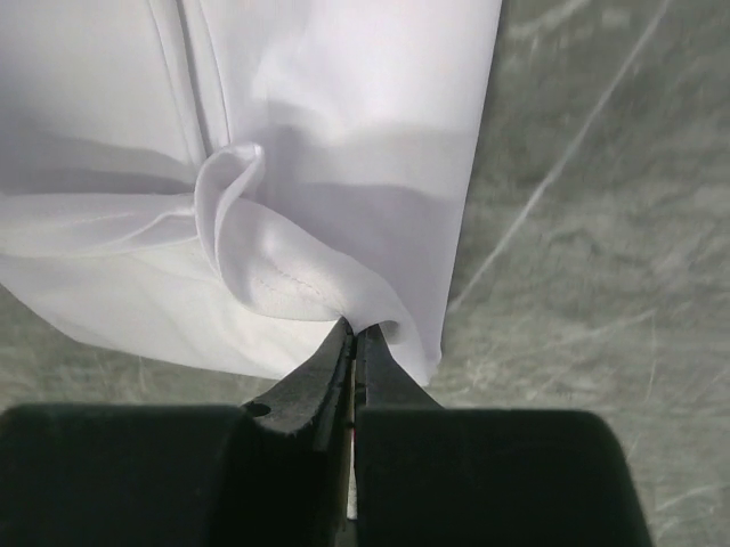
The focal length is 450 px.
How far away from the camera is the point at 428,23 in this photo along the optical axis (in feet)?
0.484

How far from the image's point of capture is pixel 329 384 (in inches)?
3.53

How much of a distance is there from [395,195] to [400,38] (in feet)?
0.195

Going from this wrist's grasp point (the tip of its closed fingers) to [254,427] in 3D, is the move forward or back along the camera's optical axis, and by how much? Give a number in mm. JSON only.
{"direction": "back", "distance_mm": 111}

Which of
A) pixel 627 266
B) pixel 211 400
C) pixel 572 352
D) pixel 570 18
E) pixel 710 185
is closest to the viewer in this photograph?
pixel 570 18

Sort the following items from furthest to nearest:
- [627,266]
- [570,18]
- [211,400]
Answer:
[211,400]
[627,266]
[570,18]

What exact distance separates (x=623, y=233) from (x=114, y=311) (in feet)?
0.840

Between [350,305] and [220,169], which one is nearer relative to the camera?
[350,305]

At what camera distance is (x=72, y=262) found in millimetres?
219

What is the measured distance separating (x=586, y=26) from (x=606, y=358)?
0.163 m

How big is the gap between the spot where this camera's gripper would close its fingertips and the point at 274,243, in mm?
45

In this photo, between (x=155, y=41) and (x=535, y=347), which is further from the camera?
(x=535, y=347)

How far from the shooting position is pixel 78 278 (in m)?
0.227

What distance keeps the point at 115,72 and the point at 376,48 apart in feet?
0.339

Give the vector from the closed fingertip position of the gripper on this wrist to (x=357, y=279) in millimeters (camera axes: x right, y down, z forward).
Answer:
(0, -16, 0)

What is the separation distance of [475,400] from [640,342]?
0.096 meters

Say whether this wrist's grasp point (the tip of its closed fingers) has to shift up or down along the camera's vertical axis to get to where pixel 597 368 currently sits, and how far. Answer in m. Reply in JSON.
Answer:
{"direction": "down", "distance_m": 0.034}

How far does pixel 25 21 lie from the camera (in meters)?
0.167

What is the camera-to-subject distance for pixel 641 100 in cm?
15.8

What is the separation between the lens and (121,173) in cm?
19.9

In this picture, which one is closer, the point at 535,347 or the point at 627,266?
the point at 627,266

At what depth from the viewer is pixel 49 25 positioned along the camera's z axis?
0.548ft

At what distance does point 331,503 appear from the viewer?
0.210ft

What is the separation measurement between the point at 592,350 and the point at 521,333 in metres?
0.039

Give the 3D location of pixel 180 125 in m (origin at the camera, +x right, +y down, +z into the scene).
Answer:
(-0.079, -0.059, 0.181)

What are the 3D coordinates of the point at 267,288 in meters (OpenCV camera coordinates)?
(-0.039, 0.006, 0.166)

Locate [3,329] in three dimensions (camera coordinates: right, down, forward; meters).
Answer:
(-0.243, 0.038, 0.291)
